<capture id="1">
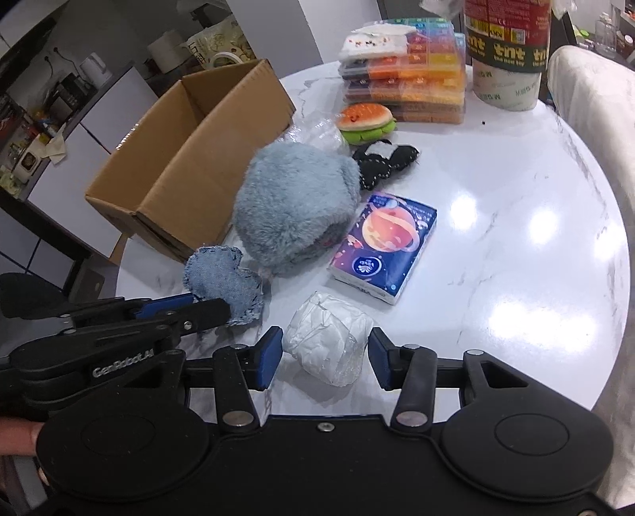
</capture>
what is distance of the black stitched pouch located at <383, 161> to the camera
~237 mm
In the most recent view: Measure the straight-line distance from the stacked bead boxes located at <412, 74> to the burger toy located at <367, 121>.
~76 mm
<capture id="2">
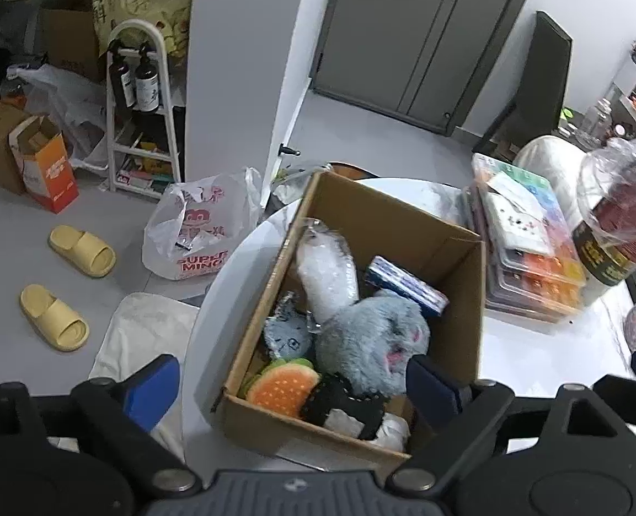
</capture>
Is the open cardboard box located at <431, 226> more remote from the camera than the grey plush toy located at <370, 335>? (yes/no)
yes
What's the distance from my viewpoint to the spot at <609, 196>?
~372 mm
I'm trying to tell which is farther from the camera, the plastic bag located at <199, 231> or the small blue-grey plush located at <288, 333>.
the plastic bag
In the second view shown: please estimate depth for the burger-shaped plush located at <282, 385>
~274 mm
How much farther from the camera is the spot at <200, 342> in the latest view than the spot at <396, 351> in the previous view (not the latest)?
224 mm
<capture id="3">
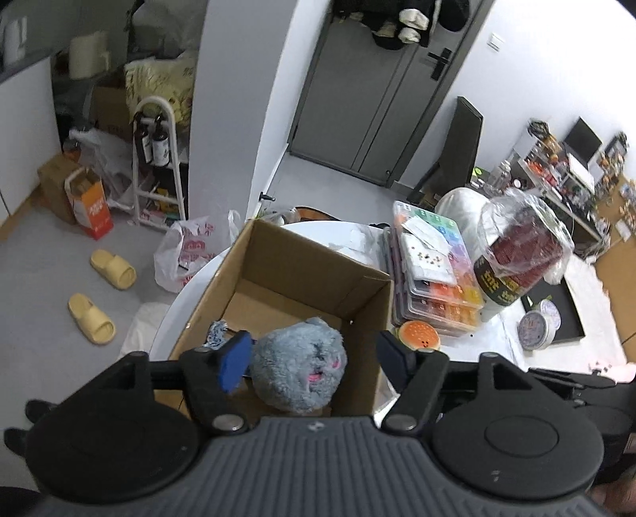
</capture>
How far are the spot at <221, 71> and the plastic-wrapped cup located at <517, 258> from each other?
~855 mm
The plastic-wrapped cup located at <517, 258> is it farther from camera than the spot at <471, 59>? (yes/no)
no
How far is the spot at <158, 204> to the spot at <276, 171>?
~772 mm
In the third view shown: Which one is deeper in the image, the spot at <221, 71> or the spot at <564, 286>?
the spot at <564, 286>
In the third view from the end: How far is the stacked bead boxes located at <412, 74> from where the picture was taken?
~245 mm
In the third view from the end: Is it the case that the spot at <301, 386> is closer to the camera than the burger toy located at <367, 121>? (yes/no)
yes
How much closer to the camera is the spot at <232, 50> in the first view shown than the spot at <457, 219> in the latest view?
367 mm
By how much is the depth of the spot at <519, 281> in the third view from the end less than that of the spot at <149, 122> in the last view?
594 mm
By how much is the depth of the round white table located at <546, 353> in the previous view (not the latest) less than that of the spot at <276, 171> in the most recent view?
1290 mm
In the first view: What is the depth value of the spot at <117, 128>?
~1245 mm
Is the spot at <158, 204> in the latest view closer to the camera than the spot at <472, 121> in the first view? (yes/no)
no
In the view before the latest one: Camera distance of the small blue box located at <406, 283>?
~342 mm
